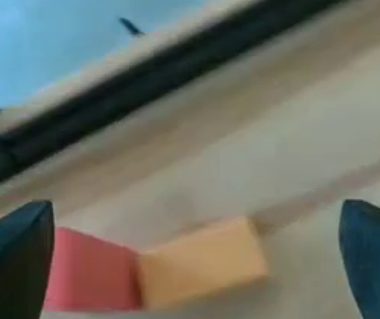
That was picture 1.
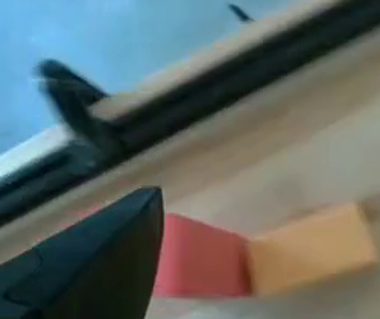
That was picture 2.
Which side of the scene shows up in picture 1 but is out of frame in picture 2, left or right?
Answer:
right
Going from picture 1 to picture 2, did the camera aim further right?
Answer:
no
